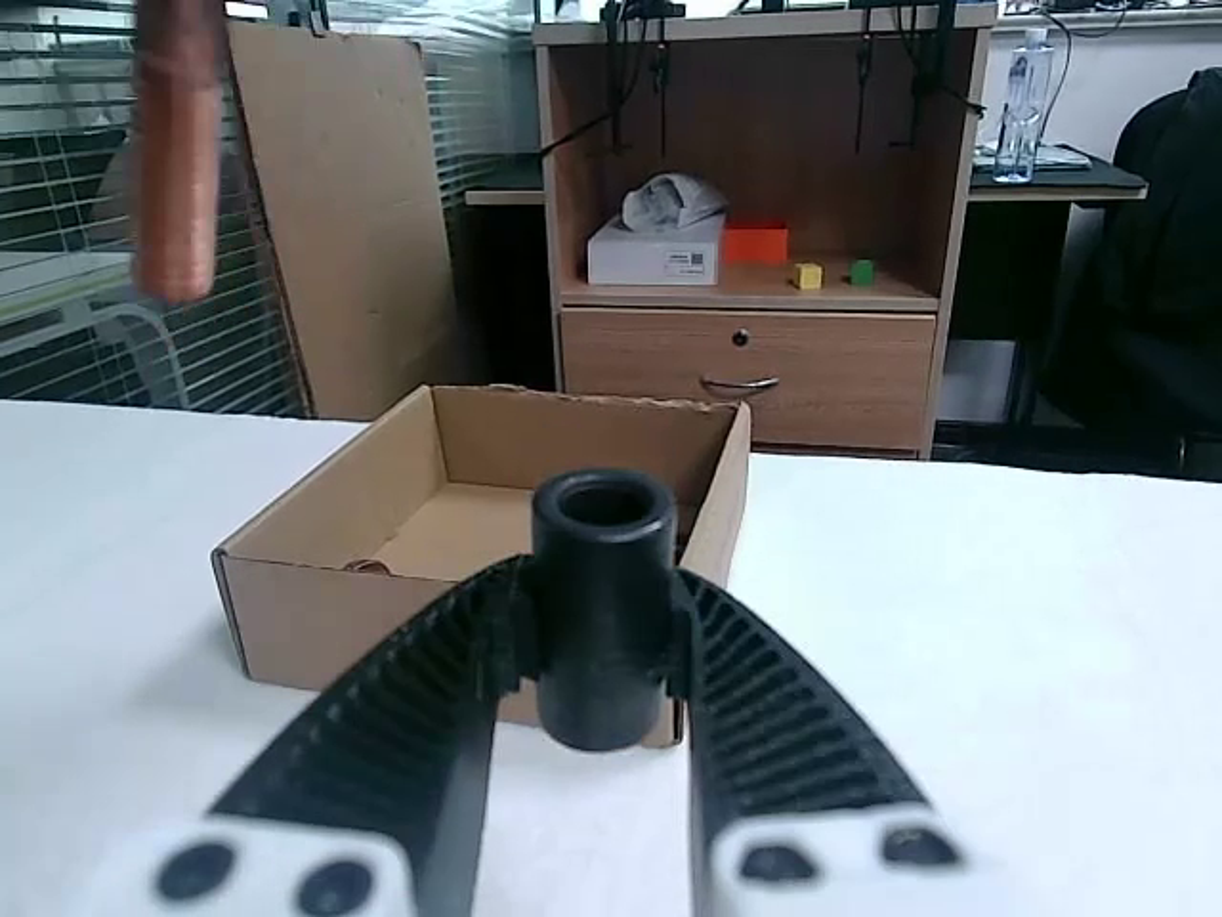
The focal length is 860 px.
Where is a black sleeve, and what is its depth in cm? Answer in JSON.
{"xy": [606, 608], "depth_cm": 11.3}
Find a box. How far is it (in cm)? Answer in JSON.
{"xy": [453, 501], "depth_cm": 41.2}
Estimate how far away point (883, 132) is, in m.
1.353
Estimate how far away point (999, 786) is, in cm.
25.0
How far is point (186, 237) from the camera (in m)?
0.103
